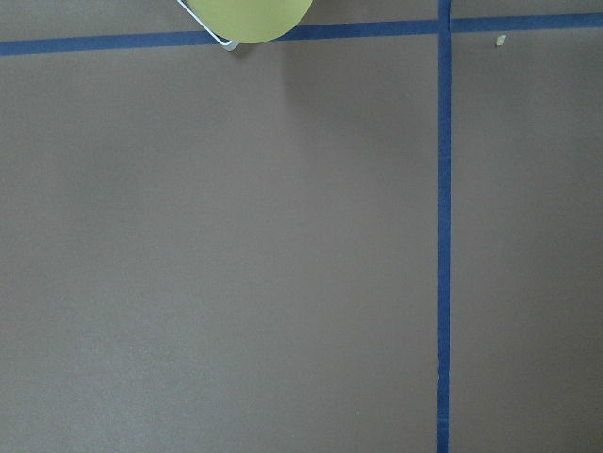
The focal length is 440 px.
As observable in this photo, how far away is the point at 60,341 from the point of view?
1.176ft

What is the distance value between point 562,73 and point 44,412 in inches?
19.19

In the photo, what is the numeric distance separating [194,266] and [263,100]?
0.139 m

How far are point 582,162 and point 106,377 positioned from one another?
0.407m

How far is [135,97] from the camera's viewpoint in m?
0.332

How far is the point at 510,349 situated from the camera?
1.124 feet

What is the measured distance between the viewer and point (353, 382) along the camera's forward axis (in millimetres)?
351

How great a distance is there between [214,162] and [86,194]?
0.344ft

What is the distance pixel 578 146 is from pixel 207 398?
13.62 inches

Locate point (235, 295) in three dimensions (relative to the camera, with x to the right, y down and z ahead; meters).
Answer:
(-0.053, 0.053, 0.347)

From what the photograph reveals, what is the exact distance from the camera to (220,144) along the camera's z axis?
33.3 centimetres

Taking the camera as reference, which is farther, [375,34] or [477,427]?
[477,427]

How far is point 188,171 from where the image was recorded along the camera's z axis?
13.26 inches

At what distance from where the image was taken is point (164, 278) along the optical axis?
348 mm

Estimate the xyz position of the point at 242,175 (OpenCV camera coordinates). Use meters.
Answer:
(-0.045, -0.041, 0.335)

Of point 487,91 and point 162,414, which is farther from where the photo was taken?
point 162,414

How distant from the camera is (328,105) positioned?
0.326 metres

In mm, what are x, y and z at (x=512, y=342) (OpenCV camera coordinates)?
(164, 88, 342)

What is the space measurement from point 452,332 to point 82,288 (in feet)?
0.972

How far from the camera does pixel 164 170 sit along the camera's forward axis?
338 mm

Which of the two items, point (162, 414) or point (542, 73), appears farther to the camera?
point (162, 414)
